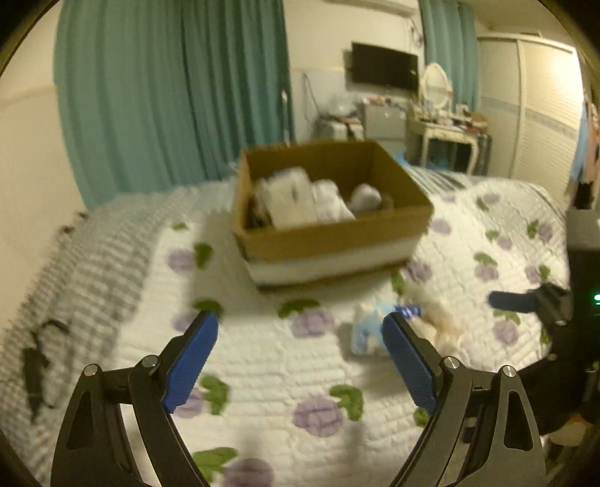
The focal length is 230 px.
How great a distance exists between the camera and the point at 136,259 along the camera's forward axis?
280 millimetres

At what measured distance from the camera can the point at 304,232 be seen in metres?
0.213

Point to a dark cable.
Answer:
(34, 367)

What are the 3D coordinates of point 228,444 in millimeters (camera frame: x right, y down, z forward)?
(-59, 165, 141)

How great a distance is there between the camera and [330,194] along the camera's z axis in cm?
31.2

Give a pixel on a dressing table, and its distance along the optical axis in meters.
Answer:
[443,131], 1.600 meters

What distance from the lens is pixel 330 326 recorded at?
24.9 centimetres

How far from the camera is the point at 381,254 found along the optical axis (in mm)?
263

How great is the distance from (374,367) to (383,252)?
13.2 centimetres

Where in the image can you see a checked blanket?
[94,244]

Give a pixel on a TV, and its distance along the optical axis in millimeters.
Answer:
[384, 73], 1573 millimeters

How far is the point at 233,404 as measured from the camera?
17.9cm

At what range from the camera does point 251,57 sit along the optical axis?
4.837ft

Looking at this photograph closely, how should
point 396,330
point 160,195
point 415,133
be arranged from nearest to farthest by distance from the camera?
point 396,330
point 160,195
point 415,133

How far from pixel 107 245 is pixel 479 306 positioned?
546 millimetres

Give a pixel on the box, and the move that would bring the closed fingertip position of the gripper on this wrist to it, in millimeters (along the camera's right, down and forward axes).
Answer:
(330, 232), offset (32, -53, 89)

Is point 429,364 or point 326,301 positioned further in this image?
point 326,301

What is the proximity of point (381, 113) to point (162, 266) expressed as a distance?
75.35 inches

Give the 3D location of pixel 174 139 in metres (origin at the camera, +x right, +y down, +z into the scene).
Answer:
(-0.883, -0.813, 1.355)

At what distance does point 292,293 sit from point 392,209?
0.187 metres

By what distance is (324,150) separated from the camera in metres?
0.340

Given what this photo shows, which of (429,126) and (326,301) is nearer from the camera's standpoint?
(326,301)
